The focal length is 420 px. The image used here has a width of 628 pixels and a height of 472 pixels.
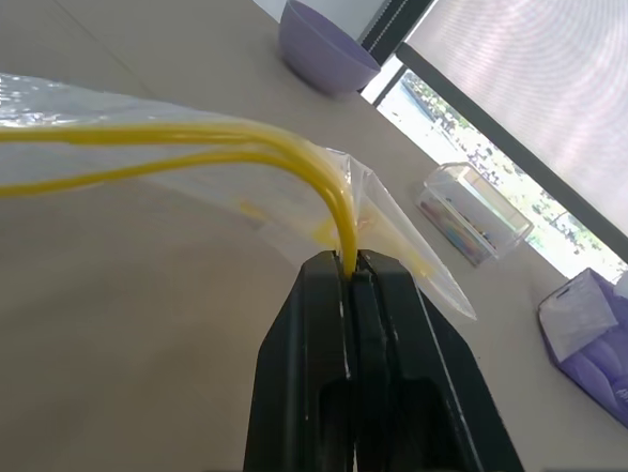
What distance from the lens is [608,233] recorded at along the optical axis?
0.760 meters

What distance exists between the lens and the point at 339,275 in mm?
80

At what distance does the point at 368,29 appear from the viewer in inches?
33.35

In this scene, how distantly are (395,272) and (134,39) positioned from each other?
30.9cm

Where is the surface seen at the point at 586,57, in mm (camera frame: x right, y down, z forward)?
(458, -300, 707)

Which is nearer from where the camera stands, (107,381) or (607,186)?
(107,381)

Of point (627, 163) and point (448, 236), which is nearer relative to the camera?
point (448, 236)

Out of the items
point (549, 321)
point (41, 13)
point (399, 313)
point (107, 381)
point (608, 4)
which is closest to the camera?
point (399, 313)

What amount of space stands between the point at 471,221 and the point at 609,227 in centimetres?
47.2

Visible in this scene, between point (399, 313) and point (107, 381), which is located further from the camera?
point (107, 381)

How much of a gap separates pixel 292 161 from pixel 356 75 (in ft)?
1.430

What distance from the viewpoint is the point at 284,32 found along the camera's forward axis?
18.16 inches

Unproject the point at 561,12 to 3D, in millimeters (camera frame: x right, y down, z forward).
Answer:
(416, -377, 707)

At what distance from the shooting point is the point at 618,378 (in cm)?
32.2

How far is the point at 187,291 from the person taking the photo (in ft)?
0.528

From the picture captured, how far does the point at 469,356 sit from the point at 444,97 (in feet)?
2.808

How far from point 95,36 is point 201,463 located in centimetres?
27.3

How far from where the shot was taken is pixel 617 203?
0.742 metres

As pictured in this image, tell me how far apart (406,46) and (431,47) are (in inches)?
2.19

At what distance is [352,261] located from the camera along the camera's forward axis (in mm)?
86

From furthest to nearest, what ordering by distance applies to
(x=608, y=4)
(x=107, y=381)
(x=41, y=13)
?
(x=608, y=4) > (x=41, y=13) > (x=107, y=381)

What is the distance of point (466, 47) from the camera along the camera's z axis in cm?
78.6

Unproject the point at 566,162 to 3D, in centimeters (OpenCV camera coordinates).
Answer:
(45.4, -13.3, 76.2)
